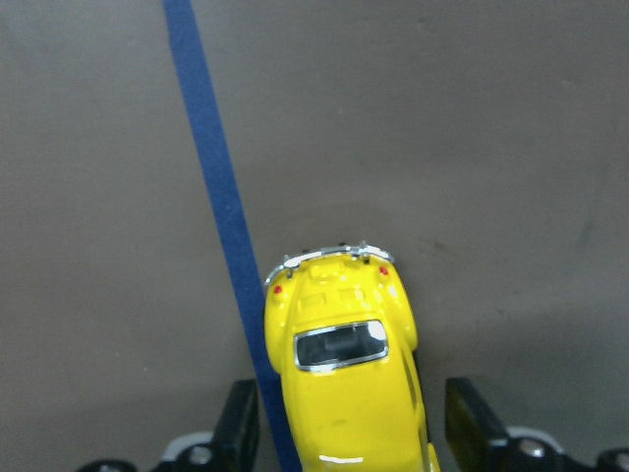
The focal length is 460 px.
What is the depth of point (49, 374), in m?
0.169
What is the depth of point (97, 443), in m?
0.174
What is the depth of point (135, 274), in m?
0.159
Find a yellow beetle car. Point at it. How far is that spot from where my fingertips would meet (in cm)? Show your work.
Where the fingertips would meet: at (350, 400), depth ≈ 16.0 cm
Yellow beetle car: at (339, 322), depth ≈ 12.8 cm
Forward = object depth - fingertip depth = 12.8 - 16.0 = -3.2 cm
Right of the fingertips ≈ -0.5 cm
Down from the fingertips ≈ -3.4 cm
Total distance = sqrt(forward^2 + right^2 + down^2) = sqrt((-3.2)^2 + (-0.5)^2 + (-3.4)^2) = 4.7 cm
